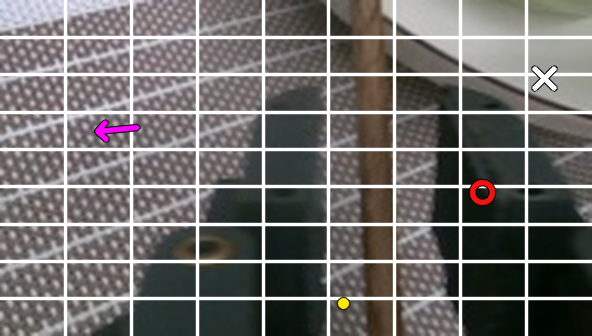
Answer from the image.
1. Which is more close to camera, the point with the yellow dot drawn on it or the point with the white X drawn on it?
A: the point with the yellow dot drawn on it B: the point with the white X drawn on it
A
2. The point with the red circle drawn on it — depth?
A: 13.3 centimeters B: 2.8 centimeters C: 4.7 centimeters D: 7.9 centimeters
D
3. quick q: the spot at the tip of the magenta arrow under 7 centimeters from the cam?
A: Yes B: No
B
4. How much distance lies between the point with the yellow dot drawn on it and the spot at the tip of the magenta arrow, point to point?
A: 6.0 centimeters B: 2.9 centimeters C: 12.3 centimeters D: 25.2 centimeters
A
